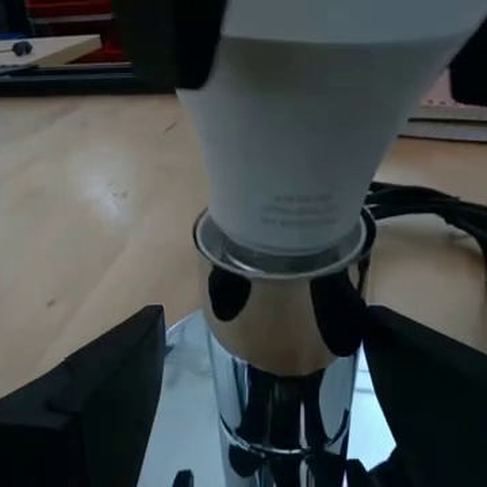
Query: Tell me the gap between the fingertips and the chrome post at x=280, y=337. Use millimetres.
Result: 25 mm.
